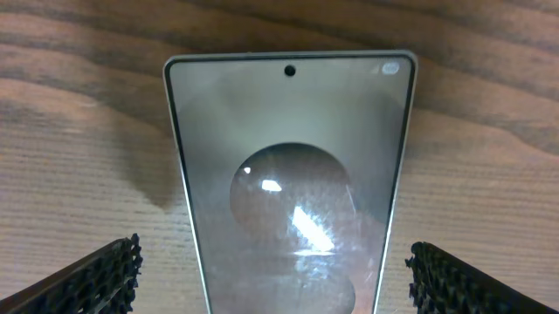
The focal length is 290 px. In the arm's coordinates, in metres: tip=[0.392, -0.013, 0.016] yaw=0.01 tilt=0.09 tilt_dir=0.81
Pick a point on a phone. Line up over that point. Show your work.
Phone: pixel (290, 119)
Where the gripper would land: (276, 218)
Offset right in the image ≈ 0.005 m
Offset up in the image ≈ 0.041 m
Image right, in the arm's axes = (cos(yaw), sin(yaw)) = (cos(0.01), sin(0.01)) = (1.000, 0.010)
Image up, in the arm's axes = (-sin(yaw), cos(yaw)) = (-0.010, 1.000)
Move = offset right · image right + offset up · image up = 0.005 · (1.000, 0.010) + 0.041 · (-0.010, 1.000) = (0.005, 0.041) m
Target = tip + move = (0.392, -0.013) + (0.005, 0.041) = (0.397, 0.028) m
Length of the move = √(0.005² + 0.041²) = 0.041 m
Lined up already (within 0.02 m)? 0.041 ≥ 0.02, so no
